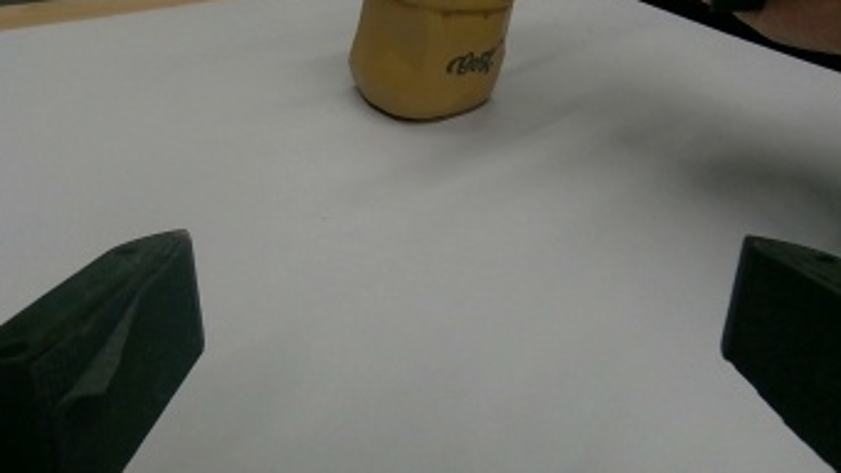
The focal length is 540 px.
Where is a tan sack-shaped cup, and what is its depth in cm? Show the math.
Pixel: (427, 55)
Edges: (361, 12), (504, 42)
Apparent size = √((504 − 361)² + (42 − 12)²) = 146 px
Actual size ≈ 7.5 cm
Distance = focal length × actual size ÷ apparent size = 540 × 7.5 ÷ 146 = 27.7 cm
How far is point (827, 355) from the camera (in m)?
0.072
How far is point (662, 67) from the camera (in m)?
0.387
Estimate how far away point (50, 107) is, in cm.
25.5
